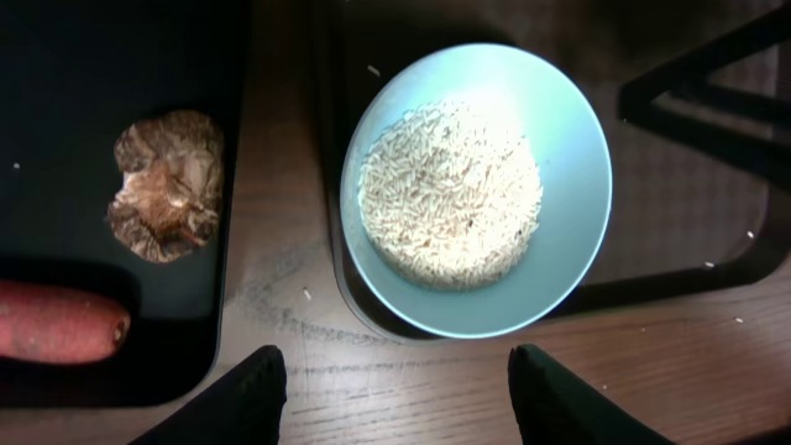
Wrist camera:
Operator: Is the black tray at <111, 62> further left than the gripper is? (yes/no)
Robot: Yes.
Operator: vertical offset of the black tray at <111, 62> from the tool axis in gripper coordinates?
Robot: You'd move 5.9 cm up.
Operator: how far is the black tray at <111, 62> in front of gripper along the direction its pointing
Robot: Still 10.8 cm.
